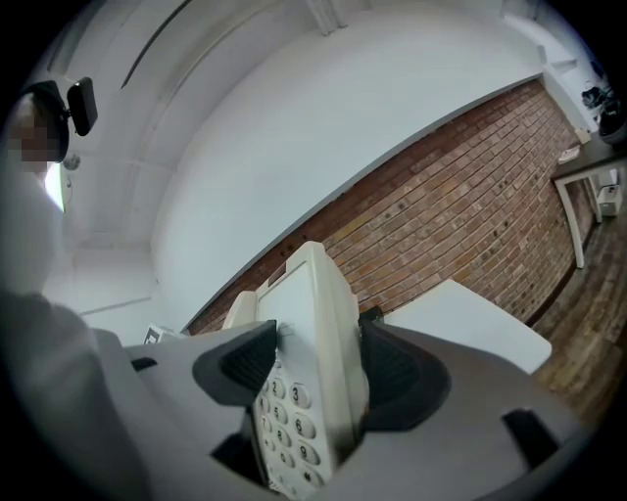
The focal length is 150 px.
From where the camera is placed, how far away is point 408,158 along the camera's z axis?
0.646 metres

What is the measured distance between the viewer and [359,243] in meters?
0.779

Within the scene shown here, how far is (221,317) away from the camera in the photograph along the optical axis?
1295mm

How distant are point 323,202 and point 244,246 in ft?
1.855

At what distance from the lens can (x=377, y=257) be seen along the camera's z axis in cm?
74.7

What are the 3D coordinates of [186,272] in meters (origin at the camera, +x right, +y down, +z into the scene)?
(-1.341, 0.225, 1.246)

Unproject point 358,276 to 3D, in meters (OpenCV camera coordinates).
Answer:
(0.232, 0.141, 0.791)

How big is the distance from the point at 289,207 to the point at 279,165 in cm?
26.5

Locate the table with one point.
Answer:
(470,314)

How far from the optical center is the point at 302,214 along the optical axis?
0.733m

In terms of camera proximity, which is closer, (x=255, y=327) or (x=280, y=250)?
(x=255, y=327)

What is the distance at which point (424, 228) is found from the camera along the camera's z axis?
65.0 cm

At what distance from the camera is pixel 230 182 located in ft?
2.994

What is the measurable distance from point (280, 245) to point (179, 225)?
1.289 m

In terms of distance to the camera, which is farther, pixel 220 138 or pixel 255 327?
pixel 220 138

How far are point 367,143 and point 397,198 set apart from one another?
0.311 meters

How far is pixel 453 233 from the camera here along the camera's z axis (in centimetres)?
59.4
